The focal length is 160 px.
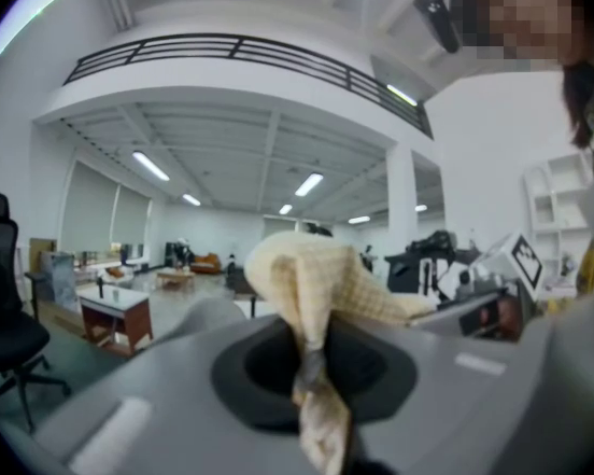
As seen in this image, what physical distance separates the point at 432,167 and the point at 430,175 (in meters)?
0.700

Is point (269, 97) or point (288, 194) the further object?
point (288, 194)

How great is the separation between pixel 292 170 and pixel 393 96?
2.116 m

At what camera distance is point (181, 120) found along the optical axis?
166.9cm

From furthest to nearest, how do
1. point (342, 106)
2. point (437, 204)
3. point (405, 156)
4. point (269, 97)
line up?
point (437, 204) → point (405, 156) → point (342, 106) → point (269, 97)

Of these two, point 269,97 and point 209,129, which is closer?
point 269,97

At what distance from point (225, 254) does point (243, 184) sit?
272.4cm

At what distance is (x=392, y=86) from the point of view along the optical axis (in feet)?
5.958

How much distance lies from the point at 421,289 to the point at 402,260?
0.256 meters

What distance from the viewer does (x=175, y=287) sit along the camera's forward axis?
12.077 feet

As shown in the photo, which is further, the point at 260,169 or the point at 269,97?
the point at 260,169

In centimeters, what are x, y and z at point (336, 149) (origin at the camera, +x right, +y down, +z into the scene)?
(61.0, -139.6, 230.6)

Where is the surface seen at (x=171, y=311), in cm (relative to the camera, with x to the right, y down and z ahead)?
(-222.9, 133.2, 238.3)

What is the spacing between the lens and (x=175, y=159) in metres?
2.731

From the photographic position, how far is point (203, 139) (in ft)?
7.113

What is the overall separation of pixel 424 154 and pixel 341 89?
4.626 feet

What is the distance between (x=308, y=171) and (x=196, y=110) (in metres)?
2.280

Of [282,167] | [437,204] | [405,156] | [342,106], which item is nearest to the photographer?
[342,106]

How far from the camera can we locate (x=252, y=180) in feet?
12.731

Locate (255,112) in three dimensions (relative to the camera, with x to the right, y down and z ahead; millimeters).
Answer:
(-525, -1511, 1644)

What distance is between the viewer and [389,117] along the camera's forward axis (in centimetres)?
153.3

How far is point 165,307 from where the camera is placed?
2.470m

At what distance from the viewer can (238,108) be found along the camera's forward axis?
1.564 metres
